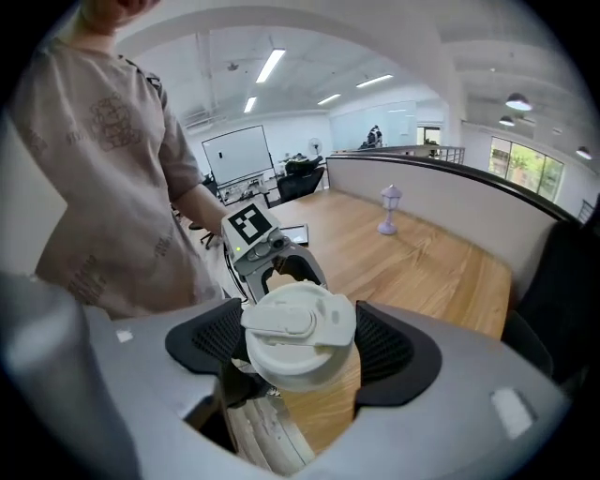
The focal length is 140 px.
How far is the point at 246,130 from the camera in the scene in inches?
91.09

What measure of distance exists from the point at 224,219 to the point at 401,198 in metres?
0.793

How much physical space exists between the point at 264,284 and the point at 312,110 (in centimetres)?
731.0

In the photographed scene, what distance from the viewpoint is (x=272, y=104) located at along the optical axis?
426.4cm

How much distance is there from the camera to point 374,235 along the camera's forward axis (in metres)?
0.539

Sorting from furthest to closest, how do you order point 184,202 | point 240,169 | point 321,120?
point 321,120 → point 240,169 → point 184,202

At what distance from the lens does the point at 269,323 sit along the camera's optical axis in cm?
8.6

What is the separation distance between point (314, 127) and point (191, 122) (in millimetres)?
4958

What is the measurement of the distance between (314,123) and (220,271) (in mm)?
6735

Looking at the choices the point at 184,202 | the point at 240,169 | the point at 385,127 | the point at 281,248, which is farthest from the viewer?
the point at 385,127

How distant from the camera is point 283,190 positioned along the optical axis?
127.6cm

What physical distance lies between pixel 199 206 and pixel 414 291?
60.6cm

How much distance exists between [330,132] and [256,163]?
527.7 cm

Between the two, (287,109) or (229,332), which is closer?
(229,332)

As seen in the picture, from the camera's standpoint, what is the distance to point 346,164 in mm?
893

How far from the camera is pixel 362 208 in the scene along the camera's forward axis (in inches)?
29.38

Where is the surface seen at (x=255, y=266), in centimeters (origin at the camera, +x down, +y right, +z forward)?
(5.1, -7.0, 21.8)

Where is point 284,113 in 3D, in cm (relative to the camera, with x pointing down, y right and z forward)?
(-487.4, -59.4, 465.4)

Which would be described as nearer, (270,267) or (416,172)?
(270,267)

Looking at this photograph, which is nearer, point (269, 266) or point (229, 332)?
point (229, 332)

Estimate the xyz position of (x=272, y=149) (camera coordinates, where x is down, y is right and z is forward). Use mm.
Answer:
(-3529, -1114, 5277)

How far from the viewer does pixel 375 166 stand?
69.8 centimetres

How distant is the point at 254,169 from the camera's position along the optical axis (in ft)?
9.046
